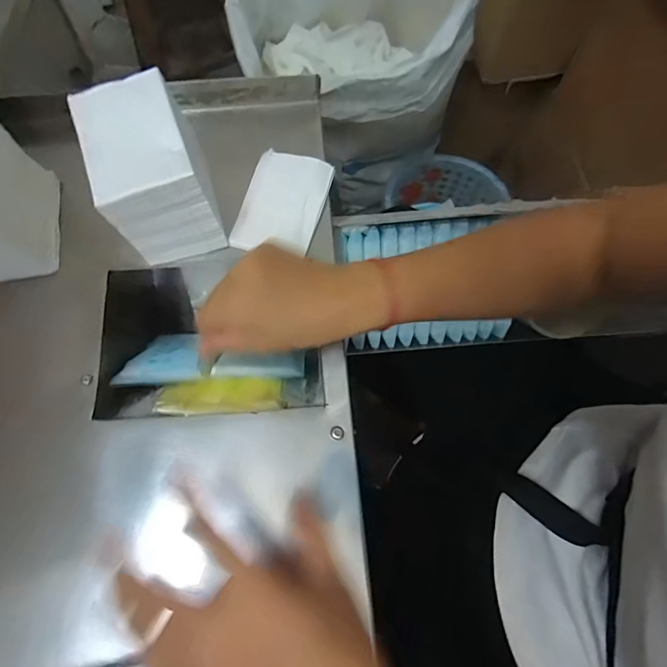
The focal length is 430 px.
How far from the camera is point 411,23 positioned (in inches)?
32.43

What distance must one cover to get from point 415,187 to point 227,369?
84.1 cm

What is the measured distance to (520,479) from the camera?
377 mm

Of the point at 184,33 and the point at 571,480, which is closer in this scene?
the point at 571,480

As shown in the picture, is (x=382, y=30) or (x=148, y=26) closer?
(x=382, y=30)

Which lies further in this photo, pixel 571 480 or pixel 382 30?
pixel 382 30

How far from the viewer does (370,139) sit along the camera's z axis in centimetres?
85.8

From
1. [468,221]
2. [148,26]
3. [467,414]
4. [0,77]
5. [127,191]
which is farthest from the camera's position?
[0,77]

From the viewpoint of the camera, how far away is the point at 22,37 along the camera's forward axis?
1181 millimetres

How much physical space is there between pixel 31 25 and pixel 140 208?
144.2 cm

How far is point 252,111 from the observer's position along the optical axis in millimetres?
421

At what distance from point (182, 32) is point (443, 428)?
4.900ft

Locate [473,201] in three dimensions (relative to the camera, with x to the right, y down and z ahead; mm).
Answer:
(321, -312, 1051)

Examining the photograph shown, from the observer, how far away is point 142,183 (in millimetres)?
270

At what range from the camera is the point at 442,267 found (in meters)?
0.305

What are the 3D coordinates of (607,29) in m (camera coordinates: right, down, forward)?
(0.606, -0.684, 1.033)

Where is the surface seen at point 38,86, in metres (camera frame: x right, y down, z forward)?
(-0.960, -0.803, 1.284)

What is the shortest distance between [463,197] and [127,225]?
2.994 ft

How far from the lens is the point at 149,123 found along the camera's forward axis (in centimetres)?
28.8

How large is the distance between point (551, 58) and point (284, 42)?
0.681 m

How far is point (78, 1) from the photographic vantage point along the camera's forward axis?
1186mm

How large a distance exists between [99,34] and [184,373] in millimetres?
1494

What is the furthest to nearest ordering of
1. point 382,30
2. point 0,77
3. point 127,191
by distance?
point 0,77 → point 382,30 → point 127,191
